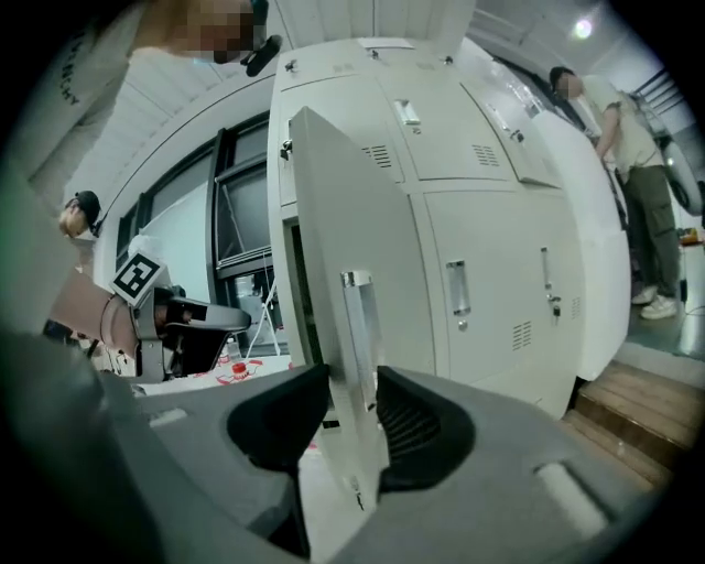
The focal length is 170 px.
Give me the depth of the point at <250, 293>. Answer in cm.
125.7cm
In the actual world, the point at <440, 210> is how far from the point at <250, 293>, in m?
1.418m
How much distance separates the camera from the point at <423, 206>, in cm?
29.8cm
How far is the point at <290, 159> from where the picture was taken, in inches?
12.4in
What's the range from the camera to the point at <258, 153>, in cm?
124.9cm
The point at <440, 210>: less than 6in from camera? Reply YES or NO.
NO
